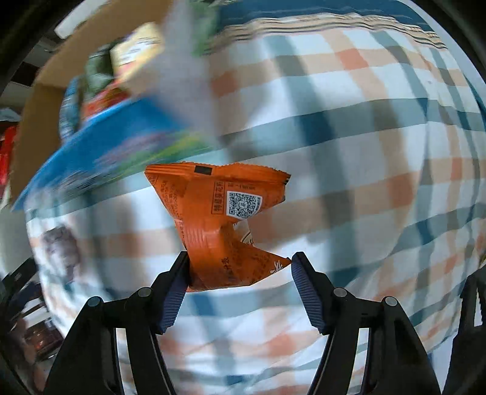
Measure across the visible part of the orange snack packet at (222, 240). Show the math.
Actual span ≈ 6.7 cm
Opposite edges: (216, 165), (227, 288)
Apparent span = √((227 - 216)² + (288 - 165)²) = 123 px
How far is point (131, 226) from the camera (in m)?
0.194
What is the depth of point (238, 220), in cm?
9.2
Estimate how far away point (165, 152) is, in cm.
14.9
